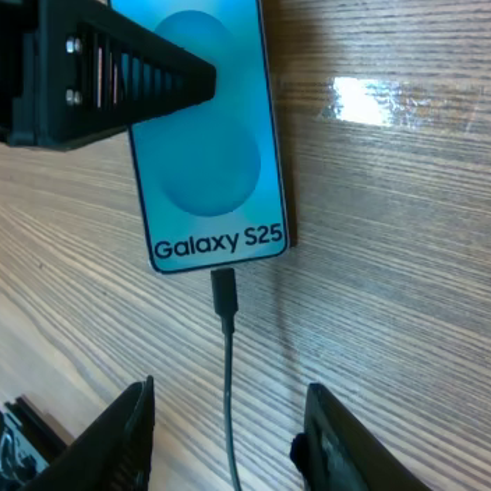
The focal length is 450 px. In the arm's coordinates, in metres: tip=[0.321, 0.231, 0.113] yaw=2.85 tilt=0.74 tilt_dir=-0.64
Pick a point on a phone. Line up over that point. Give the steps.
Phone: pixel (207, 158)
Spot straight below the gripper: (425, 278)
Gap right in the image ~ -0.095 m
Gap up in the image ~ 0.048 m
Image right, in the arm's axes = (cos(yaw), sin(yaw)) = (cos(2.85), sin(2.85)) = (-0.958, 0.287)
Image up, in the arm's axes = (-sin(yaw), cos(yaw)) = (-0.287, -0.958)
Move = gap right * image right + gap up * image up = -0.095 * (-0.958, 0.287) + 0.048 * (-0.287, -0.958) = (0.077, -0.073) m
New position = tip + move = (0.321, 0.231) + (0.077, -0.073) = (0.398, 0.158) m
Distance to move = sqrt(0.077**2 + (-0.073)**2) = 0.106 m
Lined up before moving (within 0.02 m)? 0.106 >= 0.02, so no
